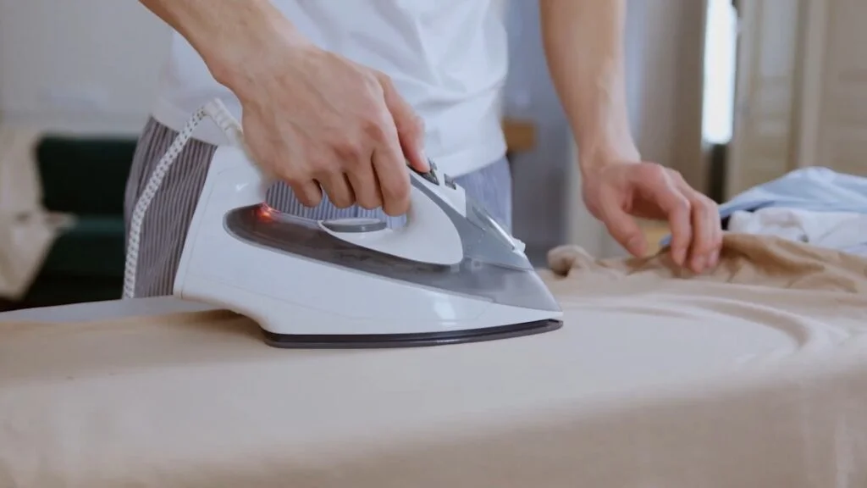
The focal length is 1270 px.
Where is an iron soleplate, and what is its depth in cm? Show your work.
Pixel: (407, 337)
Endpoints: (267, 342), (561, 326)
Apparent size = √((561 − 267)² + (342 − 326)²) = 294 px
True size ≈ 21.6 cm
Depth = focal length × true size / apparent size = 1270 × 21.6 / 294 = 93.3 cm
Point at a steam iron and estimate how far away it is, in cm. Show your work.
Pixel: (358, 267)
Endpoints: (186, 241), (553, 298)
Apparent size = √((553 − 186)² + (298 − 241)²) = 371 px
True size ≈ 27.7 cm
Depth = focal length × true size / apparent size = 1270 × 27.7 / 371 = 94.8 cm
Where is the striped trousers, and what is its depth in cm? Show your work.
Pixel: (280, 197)
Endpoints: (124, 210), (509, 189)
Apparent size = √((509 − 124)² + (210 − 189)²) = 386 px
True size ≈ 34.2 cm
Depth = focal length × true size / apparent size = 1270 × 34.2 / 386 = 112.5 cm
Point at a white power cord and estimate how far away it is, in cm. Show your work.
Pixel: (161, 172)
Endpoints: (123, 297), (220, 101)
Apparent size = √((220 − 123)² + (297 − 101)²) = 219 px
True size ≈ 17.0 cm
Depth = focal length × true size / apparent size = 1270 × 17.0 / 219 = 98.6 cm
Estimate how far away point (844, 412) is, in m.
0.890
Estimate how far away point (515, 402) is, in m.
0.813
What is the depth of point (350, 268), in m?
0.949
